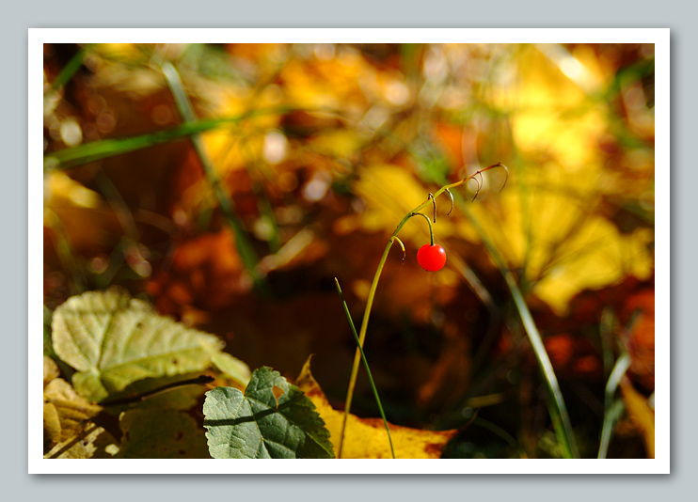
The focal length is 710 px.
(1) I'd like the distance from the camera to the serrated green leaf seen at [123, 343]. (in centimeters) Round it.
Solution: It's 20 cm away.
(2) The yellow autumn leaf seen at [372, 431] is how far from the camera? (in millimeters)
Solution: Maybe 201 mm.
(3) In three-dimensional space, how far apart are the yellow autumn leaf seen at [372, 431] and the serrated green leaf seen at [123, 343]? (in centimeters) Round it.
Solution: They're about 8 cm apart.
